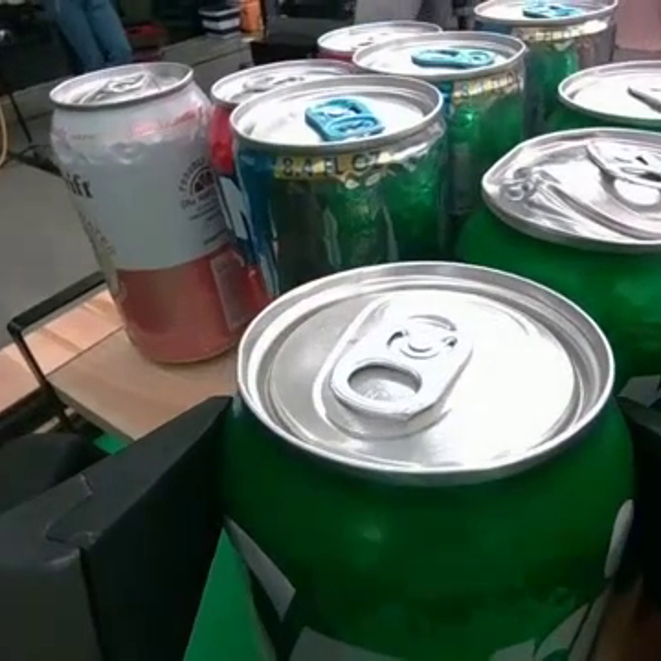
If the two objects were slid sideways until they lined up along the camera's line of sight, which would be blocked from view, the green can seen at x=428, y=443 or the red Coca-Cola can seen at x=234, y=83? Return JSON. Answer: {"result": "the red Coca-Cola can"}
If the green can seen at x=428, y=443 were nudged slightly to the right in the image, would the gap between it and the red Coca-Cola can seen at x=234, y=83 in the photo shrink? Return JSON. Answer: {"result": "no"}
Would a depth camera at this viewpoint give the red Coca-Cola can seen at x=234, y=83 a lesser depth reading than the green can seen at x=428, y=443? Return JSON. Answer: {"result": "no"}
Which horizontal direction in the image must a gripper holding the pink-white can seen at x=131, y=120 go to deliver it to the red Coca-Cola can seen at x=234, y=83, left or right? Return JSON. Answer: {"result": "right"}
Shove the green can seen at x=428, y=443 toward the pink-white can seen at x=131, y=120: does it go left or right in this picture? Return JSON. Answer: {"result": "left"}
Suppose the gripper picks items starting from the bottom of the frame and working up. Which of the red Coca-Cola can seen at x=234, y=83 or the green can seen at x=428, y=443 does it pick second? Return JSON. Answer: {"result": "the red Coca-Cola can"}
